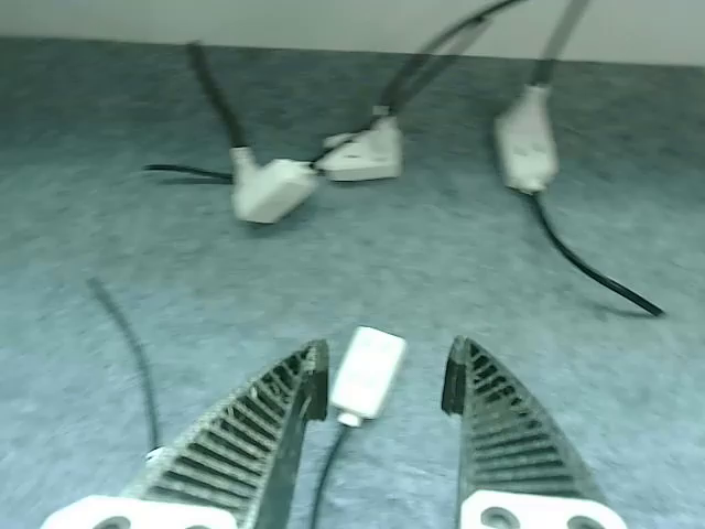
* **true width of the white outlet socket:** 3.4 centimetres
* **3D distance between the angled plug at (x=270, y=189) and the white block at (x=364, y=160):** 6.9 centimetres
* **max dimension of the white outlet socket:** 6.1 centimetres
